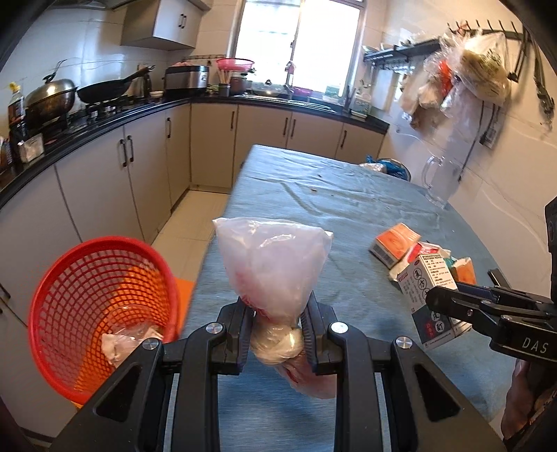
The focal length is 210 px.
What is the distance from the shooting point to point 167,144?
1.092 metres

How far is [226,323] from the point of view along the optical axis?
83 millimetres

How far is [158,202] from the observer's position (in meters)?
1.156

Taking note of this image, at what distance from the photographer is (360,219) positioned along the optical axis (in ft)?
1.177

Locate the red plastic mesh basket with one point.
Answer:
(94, 313)

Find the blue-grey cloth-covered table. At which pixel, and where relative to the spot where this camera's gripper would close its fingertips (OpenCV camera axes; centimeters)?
(334,195), offset (11.6, -10.8, 28.4)

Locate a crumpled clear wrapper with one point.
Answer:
(129,342)

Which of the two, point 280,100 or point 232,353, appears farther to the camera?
point 280,100

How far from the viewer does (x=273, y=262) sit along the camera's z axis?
3.22 inches

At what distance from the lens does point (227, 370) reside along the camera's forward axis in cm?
6.6

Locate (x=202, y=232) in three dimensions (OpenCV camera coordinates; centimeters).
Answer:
(-48.2, 0.6, 132.1)

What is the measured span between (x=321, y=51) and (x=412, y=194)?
176.8cm

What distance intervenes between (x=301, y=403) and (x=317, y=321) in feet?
0.347

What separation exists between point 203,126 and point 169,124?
13.94 inches

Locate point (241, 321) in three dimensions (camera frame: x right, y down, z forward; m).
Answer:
(-0.015, 0.038, 0.084)

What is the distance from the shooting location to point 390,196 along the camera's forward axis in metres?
0.476

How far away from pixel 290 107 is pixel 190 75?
74.2 cm

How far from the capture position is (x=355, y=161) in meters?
1.463

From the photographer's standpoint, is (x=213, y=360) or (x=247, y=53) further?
(x=247, y=53)

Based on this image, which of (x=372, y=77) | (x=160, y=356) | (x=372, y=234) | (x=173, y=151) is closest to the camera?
(x=160, y=356)
